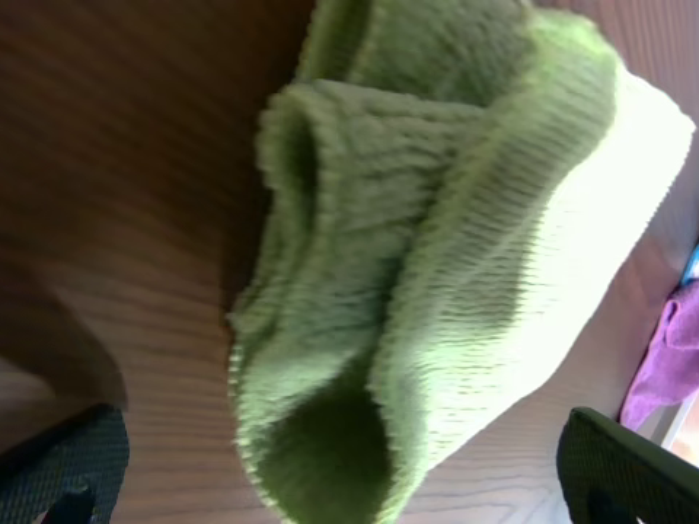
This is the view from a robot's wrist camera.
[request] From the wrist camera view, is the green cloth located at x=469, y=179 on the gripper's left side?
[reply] no
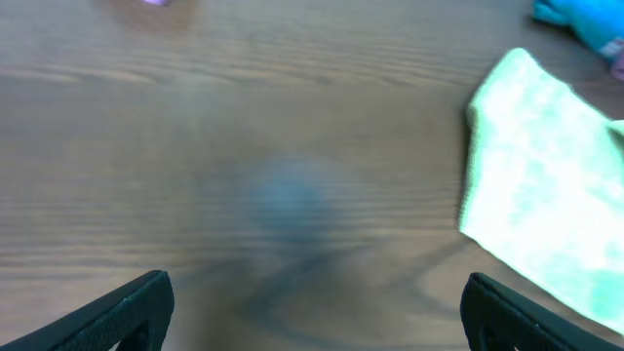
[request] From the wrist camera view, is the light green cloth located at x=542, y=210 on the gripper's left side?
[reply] no
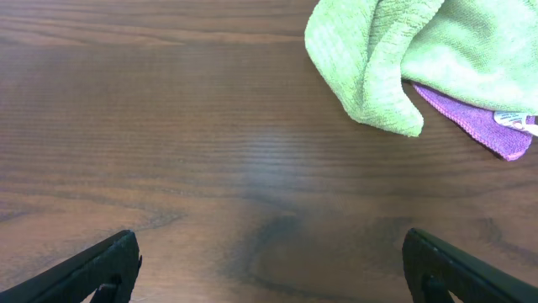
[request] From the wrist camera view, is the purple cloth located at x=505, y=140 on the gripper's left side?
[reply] no
